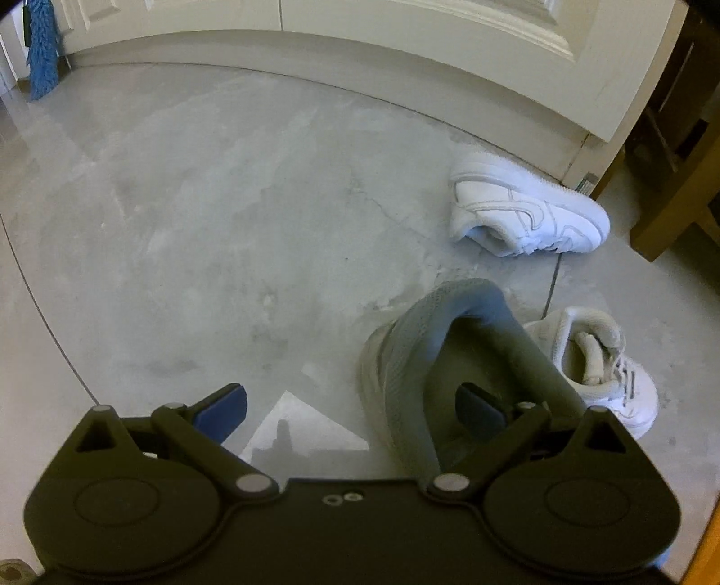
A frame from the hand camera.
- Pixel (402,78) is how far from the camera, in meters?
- 0.299 m
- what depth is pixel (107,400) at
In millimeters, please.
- 198 mm
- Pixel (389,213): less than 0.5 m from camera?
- yes
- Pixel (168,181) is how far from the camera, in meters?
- 0.294 m
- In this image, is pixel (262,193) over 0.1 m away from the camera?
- yes
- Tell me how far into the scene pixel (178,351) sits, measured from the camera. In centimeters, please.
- 21.8 cm
